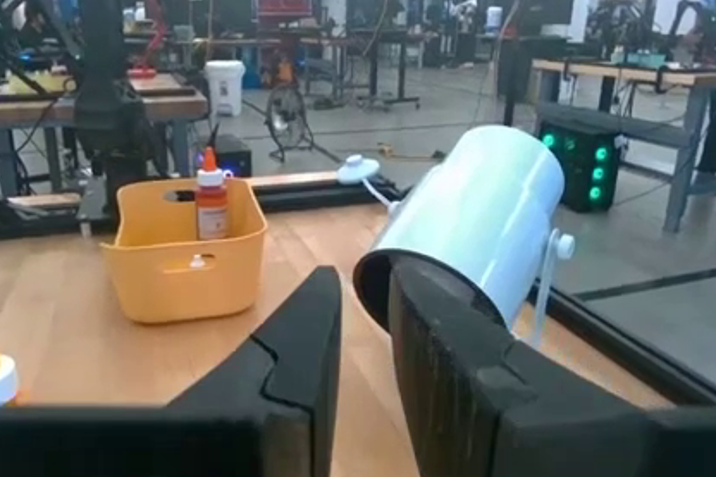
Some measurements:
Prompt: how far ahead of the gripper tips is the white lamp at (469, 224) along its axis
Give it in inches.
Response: 8.9

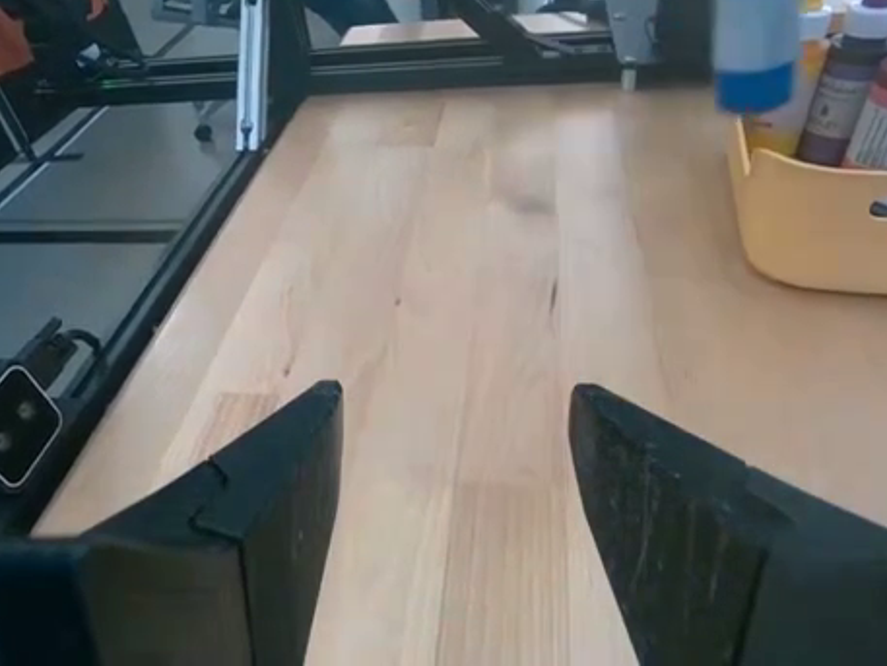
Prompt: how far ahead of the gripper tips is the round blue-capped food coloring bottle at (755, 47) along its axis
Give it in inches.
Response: 8.0

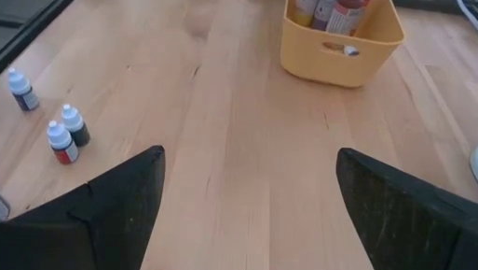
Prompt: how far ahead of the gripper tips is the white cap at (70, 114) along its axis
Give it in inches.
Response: 6.2

